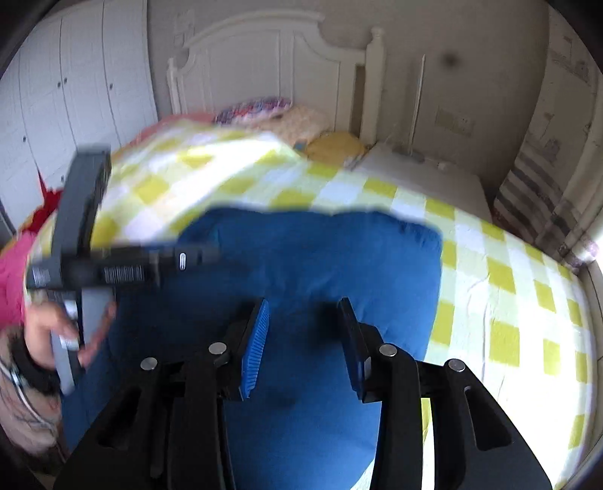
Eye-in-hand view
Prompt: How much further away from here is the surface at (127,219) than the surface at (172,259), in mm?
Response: That's about 143 mm.

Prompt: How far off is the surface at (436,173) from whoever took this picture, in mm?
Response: Depth: 851 mm.

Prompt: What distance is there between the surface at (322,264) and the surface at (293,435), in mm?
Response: I'd say 110 mm.

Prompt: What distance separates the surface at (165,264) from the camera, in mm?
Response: Roughly 155 mm.

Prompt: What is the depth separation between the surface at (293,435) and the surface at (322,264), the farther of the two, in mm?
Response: Estimated 58 mm.

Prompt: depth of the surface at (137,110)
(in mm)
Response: 1374 mm from the camera.

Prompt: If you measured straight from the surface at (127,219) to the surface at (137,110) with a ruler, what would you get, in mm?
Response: That's roughly 1973 mm.

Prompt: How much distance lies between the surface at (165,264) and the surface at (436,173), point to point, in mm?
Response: My estimate is 1038 mm.

